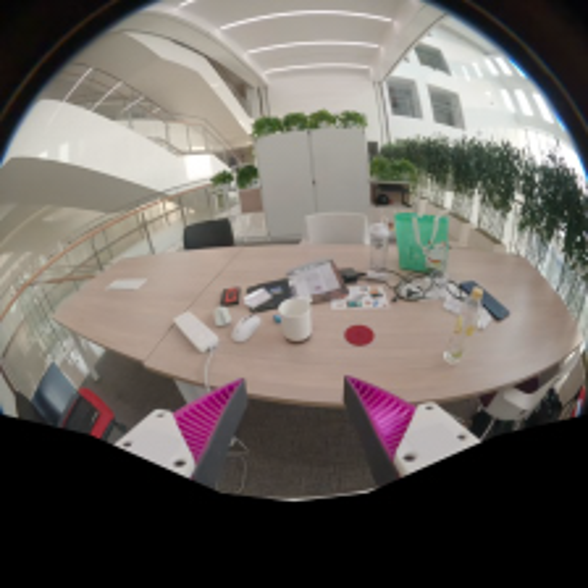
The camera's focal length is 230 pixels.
### Give me the depth of the long wooden table @ [158, 303]. Reply in plain English.
That's 94.2 cm.

### How far away from the viewer does the white box @ [198, 332] sit? Reply in plain English.
About 69.7 cm.

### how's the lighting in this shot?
bright, with lots of daylight

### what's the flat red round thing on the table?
it looks like a round red coaster or mat.

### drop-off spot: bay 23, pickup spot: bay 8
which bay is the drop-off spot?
the drop-off spot is bay 23.

### Find the distance between the white cup @ [295, 318] and the camera. Reply in plain English.
The camera is 60.3 cm from the white cup @ [295, 318].

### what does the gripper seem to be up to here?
maybe moving the mug to the coaster

